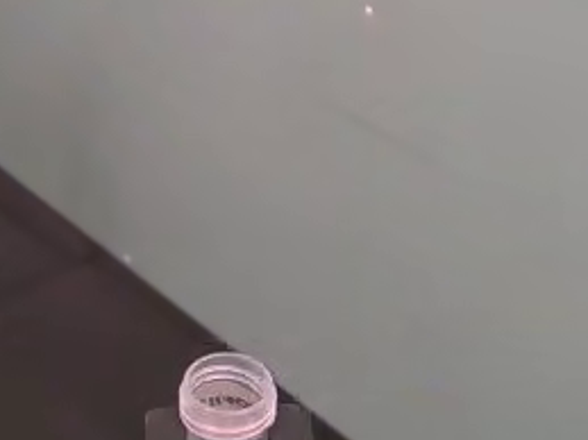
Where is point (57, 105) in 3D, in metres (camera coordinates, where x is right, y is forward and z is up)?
(-0.242, 0.890, 0.117)

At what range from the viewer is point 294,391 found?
86.3cm

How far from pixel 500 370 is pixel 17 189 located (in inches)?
17.86

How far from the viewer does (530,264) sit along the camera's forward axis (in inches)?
27.91

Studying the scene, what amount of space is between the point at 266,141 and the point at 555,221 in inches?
9.71

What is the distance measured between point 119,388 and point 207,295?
515mm

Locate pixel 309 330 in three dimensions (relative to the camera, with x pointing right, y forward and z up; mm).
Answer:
(12, 832, -98)

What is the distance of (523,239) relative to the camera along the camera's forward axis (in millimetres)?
705

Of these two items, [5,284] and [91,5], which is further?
[91,5]

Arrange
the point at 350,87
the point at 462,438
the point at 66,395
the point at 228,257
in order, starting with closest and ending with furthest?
the point at 66,395 < the point at 350,87 < the point at 462,438 < the point at 228,257

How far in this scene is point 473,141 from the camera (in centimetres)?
69.9

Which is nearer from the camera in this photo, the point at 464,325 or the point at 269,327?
the point at 464,325

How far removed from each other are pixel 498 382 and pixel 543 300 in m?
0.085

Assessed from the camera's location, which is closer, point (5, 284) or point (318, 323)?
point (5, 284)

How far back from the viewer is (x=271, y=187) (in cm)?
80.0

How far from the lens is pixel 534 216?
694mm

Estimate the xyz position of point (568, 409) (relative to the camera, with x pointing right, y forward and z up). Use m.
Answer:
(0.208, 0.734, -0.143)

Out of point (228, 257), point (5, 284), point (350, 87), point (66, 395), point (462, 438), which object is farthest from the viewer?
point (228, 257)

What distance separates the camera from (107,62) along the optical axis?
0.842 meters

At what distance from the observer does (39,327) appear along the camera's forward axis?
372 millimetres

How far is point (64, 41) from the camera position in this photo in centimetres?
85.8

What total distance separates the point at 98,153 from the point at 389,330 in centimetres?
33.1

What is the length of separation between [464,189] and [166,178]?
0.947 feet
